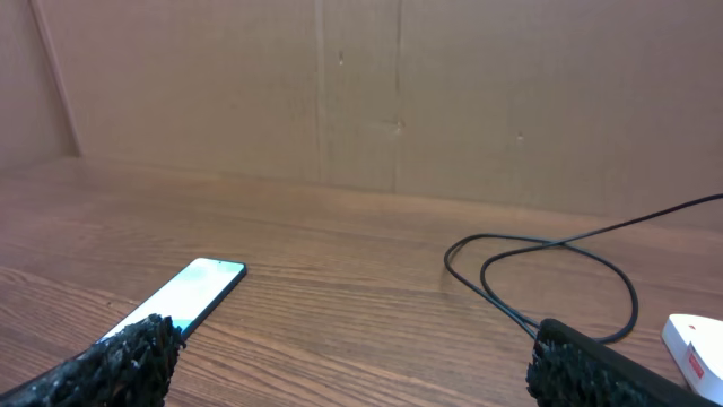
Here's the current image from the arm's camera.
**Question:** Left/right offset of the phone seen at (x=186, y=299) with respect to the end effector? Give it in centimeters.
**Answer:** 19 cm to the left.

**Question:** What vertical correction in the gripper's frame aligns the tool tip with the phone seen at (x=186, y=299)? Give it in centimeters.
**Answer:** The TCP, moving up or down in the gripper's frame to center on the phone seen at (x=186, y=299), needs to go 19 cm down.

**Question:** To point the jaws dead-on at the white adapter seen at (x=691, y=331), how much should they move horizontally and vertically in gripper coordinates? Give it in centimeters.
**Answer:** It's 28 cm to the right and 15 cm down in the gripper's frame.

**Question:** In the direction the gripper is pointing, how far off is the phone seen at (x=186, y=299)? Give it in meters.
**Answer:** Estimated 0.24 m.

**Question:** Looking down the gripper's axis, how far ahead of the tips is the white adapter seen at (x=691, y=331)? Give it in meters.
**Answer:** 0.16 m more.

